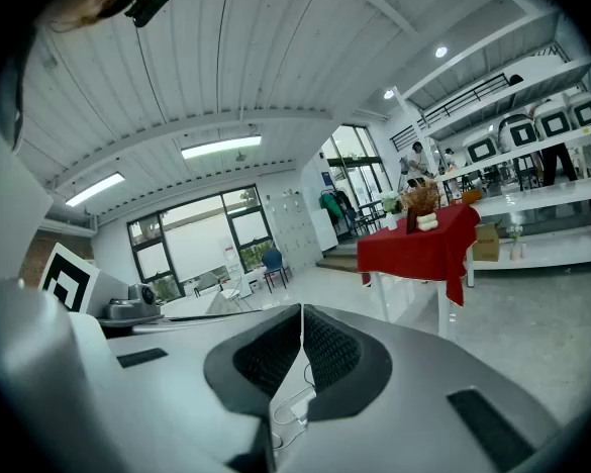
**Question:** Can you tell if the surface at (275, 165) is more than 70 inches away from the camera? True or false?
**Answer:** True

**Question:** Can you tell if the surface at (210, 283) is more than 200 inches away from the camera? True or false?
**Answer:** False

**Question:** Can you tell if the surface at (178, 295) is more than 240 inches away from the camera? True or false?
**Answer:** False

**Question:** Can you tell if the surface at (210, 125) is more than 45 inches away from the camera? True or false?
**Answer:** True

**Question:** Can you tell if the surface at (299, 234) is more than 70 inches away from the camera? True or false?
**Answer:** True

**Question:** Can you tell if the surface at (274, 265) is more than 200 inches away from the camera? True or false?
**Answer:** False

